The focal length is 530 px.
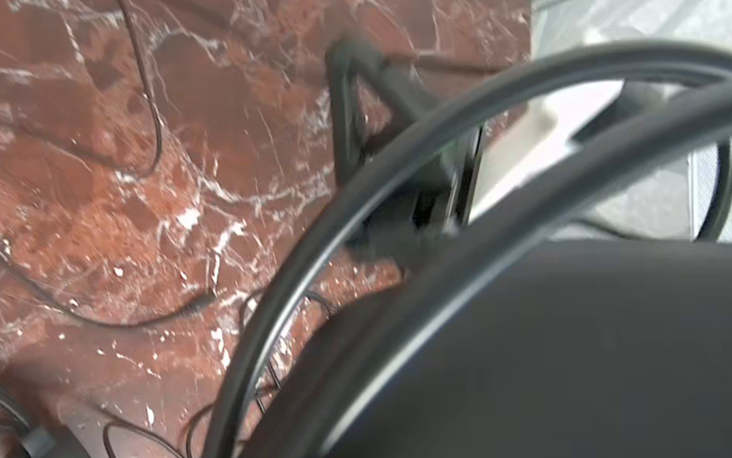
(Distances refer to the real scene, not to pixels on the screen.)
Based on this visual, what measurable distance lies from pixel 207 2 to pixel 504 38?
0.496m

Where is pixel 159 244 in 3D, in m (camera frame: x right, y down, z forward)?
(-0.173, 0.012, 0.416)

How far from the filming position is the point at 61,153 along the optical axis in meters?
0.360

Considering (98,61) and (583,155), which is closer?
(583,155)

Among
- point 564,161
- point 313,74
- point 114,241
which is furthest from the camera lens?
point 313,74

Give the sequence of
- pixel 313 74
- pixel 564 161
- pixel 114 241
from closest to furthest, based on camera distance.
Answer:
pixel 564 161, pixel 114 241, pixel 313 74

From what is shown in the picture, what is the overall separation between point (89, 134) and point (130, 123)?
38mm

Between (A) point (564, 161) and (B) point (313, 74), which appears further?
(B) point (313, 74)

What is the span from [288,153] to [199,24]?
142mm

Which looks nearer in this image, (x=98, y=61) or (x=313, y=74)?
(x=98, y=61)

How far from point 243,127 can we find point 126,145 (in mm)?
121

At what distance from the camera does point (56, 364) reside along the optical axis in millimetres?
346

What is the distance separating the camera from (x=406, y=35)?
0.681 m

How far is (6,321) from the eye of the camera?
32.2cm

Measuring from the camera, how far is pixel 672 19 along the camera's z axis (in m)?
0.848

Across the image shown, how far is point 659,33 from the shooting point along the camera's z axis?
0.856 m

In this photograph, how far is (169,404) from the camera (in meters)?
0.413

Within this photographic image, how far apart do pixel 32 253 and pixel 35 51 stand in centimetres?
14.3

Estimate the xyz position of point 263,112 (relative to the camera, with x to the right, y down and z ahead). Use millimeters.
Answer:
(-102, -104, 509)

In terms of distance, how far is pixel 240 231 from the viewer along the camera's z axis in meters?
0.481

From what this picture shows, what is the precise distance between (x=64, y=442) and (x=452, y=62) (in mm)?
630

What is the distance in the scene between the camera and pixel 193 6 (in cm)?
45.8

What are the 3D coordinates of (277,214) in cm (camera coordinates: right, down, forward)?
(-8.8, -1.3, 51.5)
